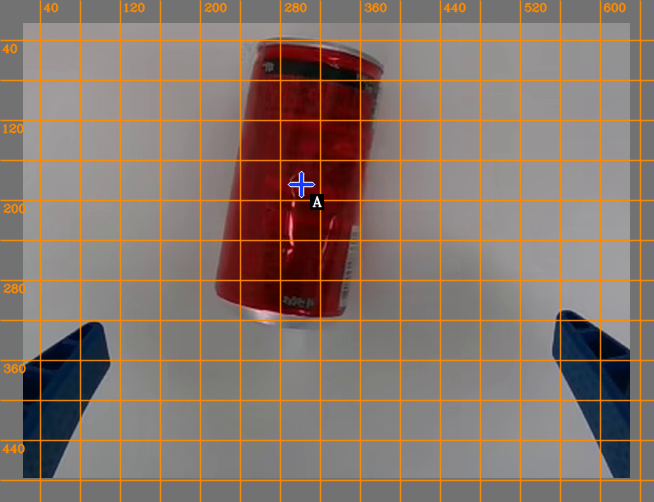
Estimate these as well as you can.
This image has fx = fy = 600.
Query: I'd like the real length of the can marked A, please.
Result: around 104 millimetres
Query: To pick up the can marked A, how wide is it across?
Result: around 51 millimetres
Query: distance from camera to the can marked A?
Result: around 219 millimetres
